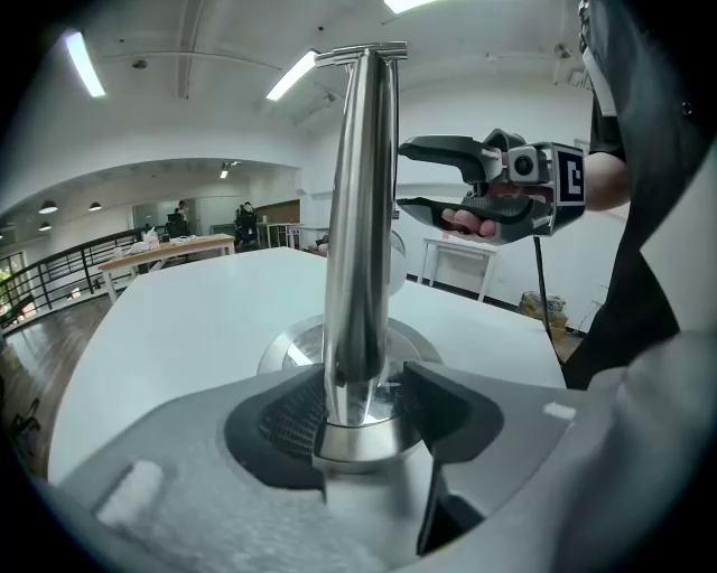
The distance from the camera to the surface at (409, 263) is 2.67 meters.
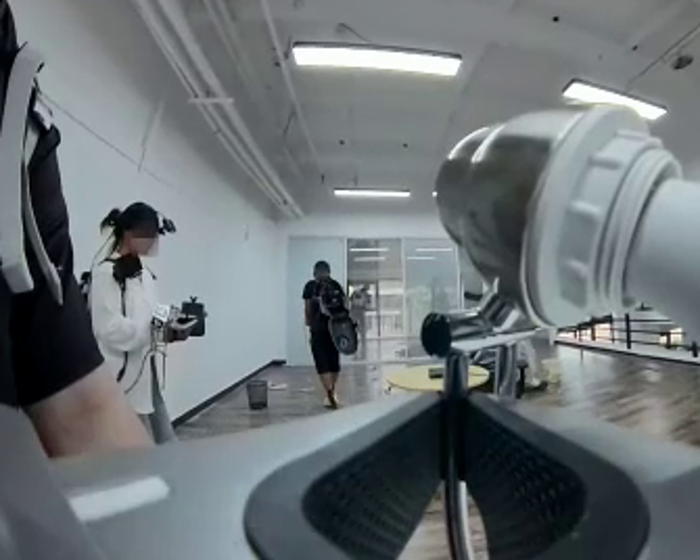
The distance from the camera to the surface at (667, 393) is 1.99 meters.
